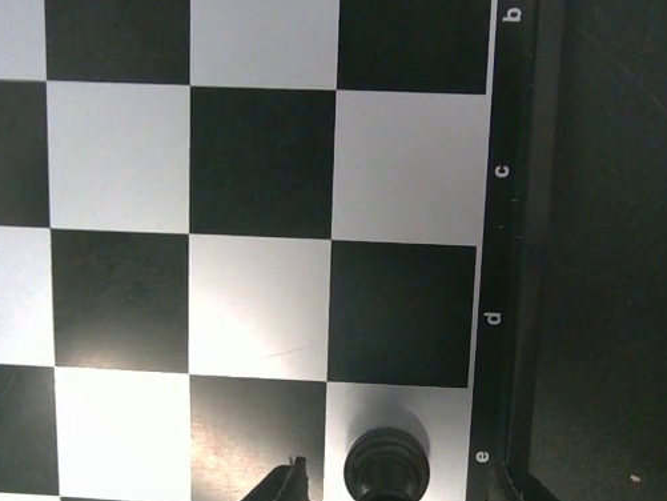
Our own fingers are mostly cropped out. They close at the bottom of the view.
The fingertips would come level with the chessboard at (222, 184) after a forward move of 4.1 centimetres.
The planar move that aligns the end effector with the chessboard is 3.8 centimetres to the left and 4.7 centimetres up.
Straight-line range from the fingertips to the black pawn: 1.2 centimetres.
